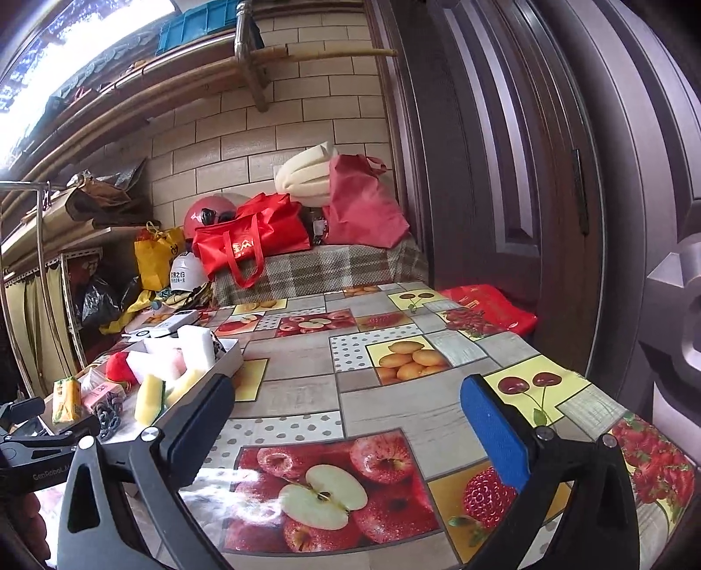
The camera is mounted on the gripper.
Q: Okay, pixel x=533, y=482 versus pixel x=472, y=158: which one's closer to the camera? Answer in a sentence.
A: Of the two, pixel x=533, y=482 and pixel x=472, y=158, the one nearest the camera is pixel x=533, y=482.
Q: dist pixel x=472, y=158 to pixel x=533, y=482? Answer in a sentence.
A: distance from pixel x=472, y=158 to pixel x=533, y=482 is roughly 39.3 inches
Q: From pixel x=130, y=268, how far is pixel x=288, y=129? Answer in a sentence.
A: Measured in 3D, the distance from pixel x=130, y=268 to pixel x=288, y=129 is 41.3 inches.
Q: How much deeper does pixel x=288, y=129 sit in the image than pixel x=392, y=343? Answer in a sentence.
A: Pixel x=288, y=129 is more remote from the camera than pixel x=392, y=343 by 24.9 inches.
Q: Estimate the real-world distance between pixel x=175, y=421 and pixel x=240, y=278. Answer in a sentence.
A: Pixel x=175, y=421 and pixel x=240, y=278 sit about 32.7 inches from each other.
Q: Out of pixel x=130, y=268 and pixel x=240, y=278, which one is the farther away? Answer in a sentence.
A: Between pixel x=240, y=278 and pixel x=130, y=268, the one that lies farther from the camera is pixel x=130, y=268.
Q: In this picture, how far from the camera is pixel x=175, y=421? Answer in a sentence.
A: As far as I can tell, pixel x=175, y=421 is 2.8 inches from the camera.
